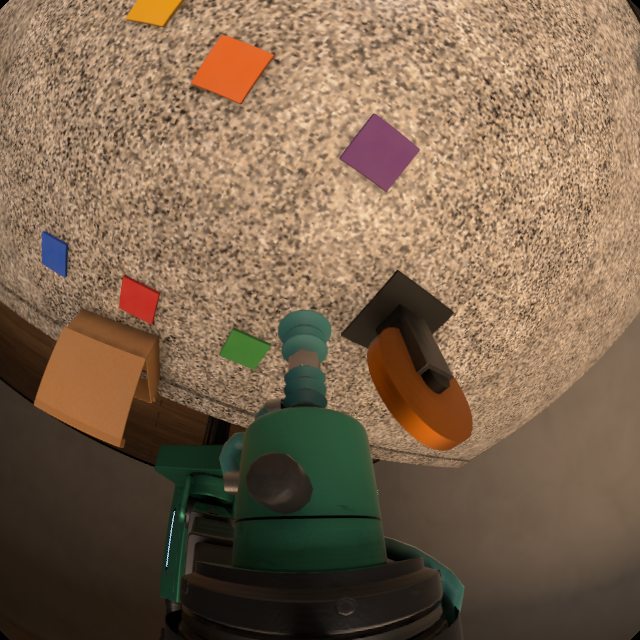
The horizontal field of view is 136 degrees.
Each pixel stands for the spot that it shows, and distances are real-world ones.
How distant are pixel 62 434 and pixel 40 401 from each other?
4425mm

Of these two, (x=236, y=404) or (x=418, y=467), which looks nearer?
(x=236, y=404)

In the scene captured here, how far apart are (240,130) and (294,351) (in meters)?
0.28

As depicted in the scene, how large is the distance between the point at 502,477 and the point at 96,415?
258.9 cm

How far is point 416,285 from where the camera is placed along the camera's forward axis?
37.7cm

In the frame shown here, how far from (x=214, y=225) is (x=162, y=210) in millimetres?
78

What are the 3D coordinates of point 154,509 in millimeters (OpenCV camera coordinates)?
(-2423, 2774, 2718)

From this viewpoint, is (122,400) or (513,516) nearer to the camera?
(122,400)

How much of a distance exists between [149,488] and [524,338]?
4600 millimetres

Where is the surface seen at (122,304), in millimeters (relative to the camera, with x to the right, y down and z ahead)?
(-329, -26, 364)

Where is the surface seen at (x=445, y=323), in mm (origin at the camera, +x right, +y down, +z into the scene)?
(217, 6, 432)

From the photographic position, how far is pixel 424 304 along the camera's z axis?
15.70 inches

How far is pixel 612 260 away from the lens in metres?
0.35

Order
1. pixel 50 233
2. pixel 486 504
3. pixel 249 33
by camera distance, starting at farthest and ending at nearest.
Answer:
pixel 486 504
pixel 50 233
pixel 249 33

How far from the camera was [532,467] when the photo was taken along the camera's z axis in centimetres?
144.0

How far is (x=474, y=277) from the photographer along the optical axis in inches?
14.82

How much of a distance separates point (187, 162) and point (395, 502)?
326.1 cm

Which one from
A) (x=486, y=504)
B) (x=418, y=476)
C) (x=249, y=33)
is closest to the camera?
(x=249, y=33)

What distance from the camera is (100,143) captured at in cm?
21.6

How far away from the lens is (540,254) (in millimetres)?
349

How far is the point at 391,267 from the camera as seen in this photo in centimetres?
36.3

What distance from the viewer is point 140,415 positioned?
7.326ft

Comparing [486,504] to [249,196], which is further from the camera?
[486,504]
